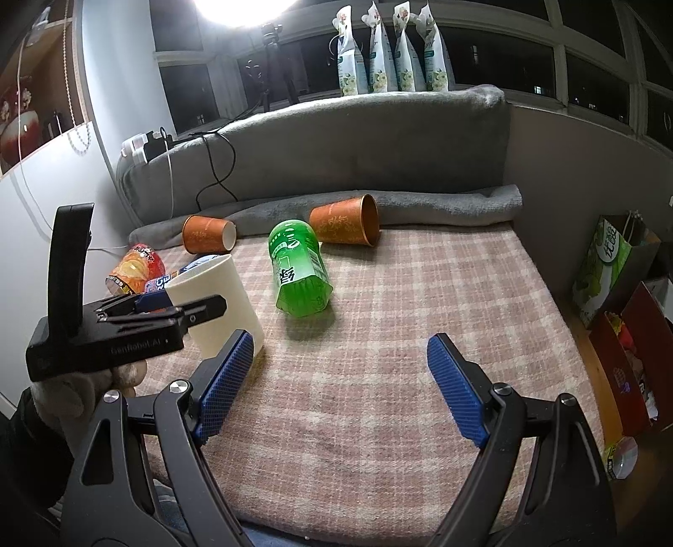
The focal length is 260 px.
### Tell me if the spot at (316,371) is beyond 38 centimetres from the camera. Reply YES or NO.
NO

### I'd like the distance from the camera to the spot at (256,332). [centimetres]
approximately 22.8 centimetres

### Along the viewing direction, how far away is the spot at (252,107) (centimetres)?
approximately 100.3 centimetres

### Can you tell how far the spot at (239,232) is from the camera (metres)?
approximately 0.435 metres

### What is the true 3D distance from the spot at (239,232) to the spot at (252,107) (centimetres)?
approximately 91.9 centimetres

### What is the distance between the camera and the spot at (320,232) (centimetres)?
approximately 34.9 centimetres

